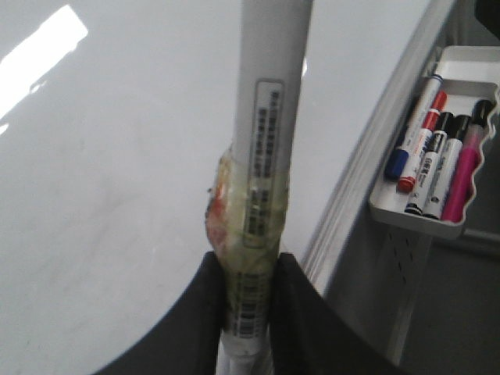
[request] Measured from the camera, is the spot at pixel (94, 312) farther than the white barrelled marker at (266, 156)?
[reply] Yes.
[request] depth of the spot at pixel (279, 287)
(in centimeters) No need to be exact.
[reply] 10cm.
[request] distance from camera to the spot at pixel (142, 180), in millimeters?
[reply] 176mm.
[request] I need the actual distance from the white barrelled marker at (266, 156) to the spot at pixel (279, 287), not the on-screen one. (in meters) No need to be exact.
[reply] 0.04m.
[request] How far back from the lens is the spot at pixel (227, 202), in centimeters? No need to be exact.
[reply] 9cm.
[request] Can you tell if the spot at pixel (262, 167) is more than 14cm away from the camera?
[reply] No.
